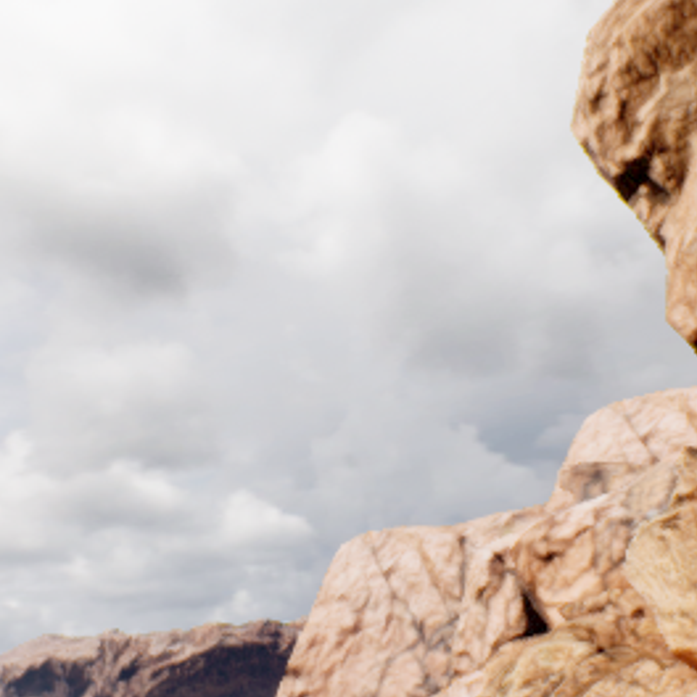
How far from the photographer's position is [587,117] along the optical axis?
13.1m

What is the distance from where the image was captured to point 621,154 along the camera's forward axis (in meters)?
12.2

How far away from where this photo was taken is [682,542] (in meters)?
61.6

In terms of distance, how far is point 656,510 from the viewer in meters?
79.8

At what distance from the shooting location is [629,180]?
12.5 metres

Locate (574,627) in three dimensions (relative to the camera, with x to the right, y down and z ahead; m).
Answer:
(18.87, 23.62, 72.30)

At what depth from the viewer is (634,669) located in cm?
6349

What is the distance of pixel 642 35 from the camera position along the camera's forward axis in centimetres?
1174

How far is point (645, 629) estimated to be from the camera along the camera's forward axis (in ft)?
230

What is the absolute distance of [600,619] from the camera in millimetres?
72672

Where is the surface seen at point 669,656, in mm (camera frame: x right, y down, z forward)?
(24924, 24161, 67341)

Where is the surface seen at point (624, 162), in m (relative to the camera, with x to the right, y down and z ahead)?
(3.88, -2.64, 12.25)
